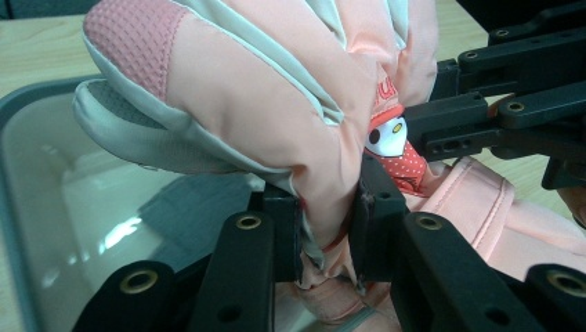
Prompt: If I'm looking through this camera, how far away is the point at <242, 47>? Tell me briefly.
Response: I'd say 2.7 inches.

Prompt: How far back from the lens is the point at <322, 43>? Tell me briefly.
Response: I'd say 3.0 inches.

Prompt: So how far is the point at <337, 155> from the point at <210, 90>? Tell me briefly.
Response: Roughly 1.5 inches.

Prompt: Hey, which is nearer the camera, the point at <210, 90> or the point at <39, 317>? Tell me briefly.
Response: The point at <210, 90>, I think.

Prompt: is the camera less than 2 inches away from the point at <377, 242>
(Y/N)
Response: N

